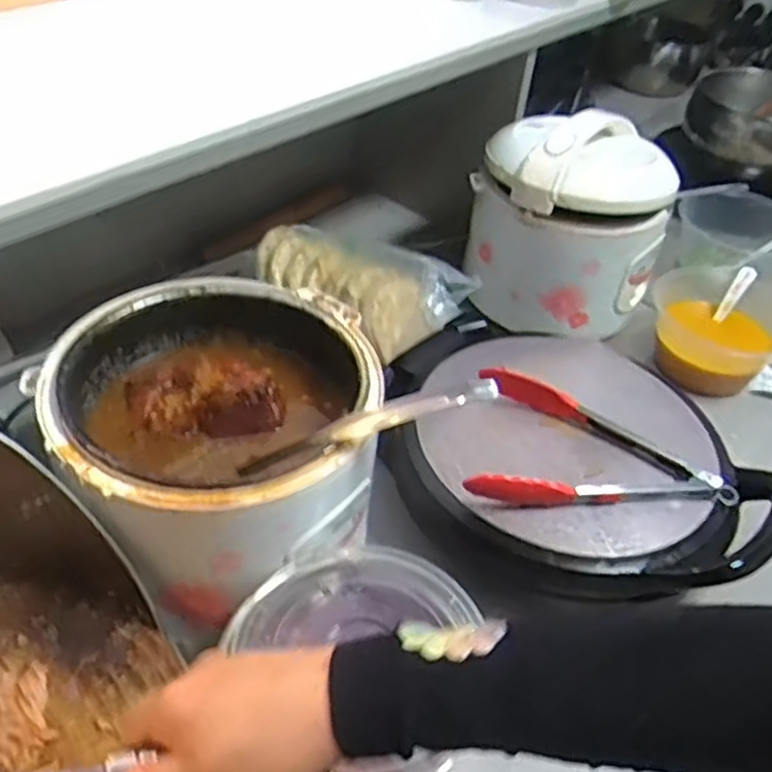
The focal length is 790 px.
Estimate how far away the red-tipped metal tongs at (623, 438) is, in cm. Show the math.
Edge pixels: (481, 371), (737, 502)
True size ≈ 26.0 cm
Size in the image = √((737 − 481)² + (502 − 371)²) = 288 px
Depth = focal length × true size ÷ size in the image = 790 × 26.0 ÷ 288 = 71.3 cm
